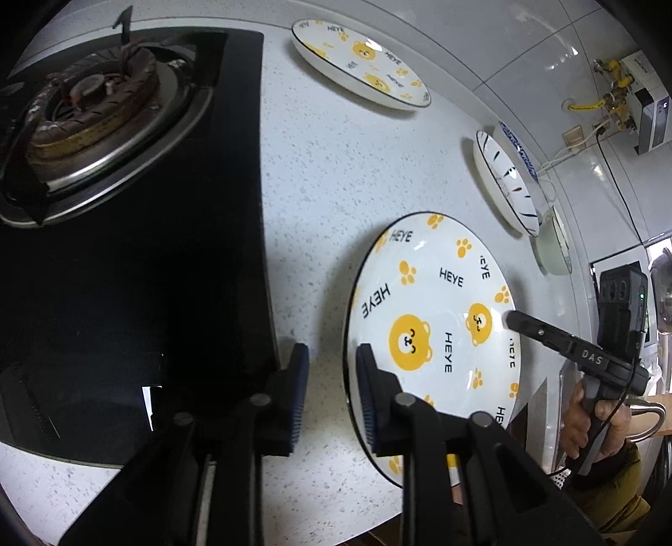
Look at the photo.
| the point at (316,459) distance to camera | 117 millimetres |
| camera range to the point at (184,221) | 113 millimetres |
| depth to the point at (539,293) | 339 millimetres |
